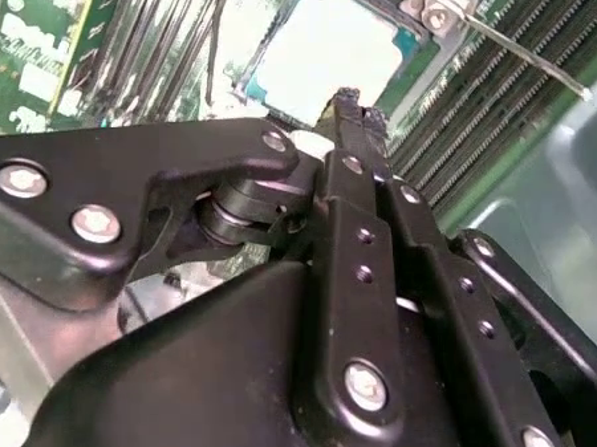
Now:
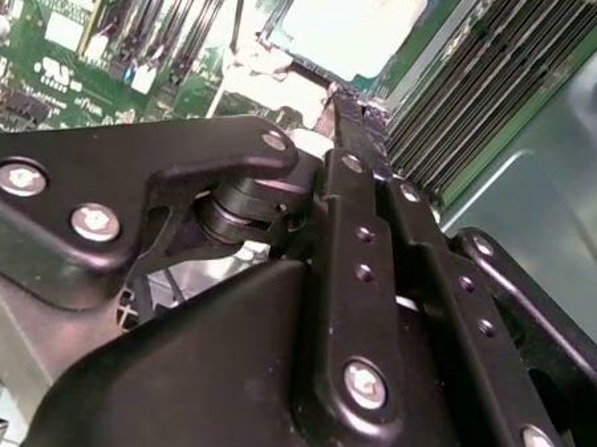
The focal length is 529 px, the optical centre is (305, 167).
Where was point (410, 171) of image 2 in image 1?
hidden
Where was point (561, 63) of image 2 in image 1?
[539, 114]
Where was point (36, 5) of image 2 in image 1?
[10, 57]
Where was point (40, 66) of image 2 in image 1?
[15, 115]
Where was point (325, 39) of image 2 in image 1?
[300, 92]
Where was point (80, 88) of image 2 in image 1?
hidden
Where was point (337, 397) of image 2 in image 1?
on the gripper
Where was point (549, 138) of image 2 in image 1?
[528, 189]
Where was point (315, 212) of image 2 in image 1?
on the gripper
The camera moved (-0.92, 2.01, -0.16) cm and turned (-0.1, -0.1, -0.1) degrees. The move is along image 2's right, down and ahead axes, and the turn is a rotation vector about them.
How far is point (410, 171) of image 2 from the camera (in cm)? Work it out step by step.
Match in image 1: hidden, so can't triangulate
Depth: about 23.7 cm
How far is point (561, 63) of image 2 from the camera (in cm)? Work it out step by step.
Match in image 1: (539, 114)
Lens distortion: small
With the camera's turn undone = (539, 114) rotated by (0.1, 0.1, 0.1) degrees = (540, 113)
Parallax in y = 113 - 63 = 50 px
Pixels from centre = 113 - 167 = -54 px
Depth = (focal length * move down - pixels from centre * move ahead) / parallax = (529 * 2.01 - (-54) * (-0.16)) / 50 = (1063.29 - 8.64) / 50 = 1054.65 / 50 = 21.1 cm
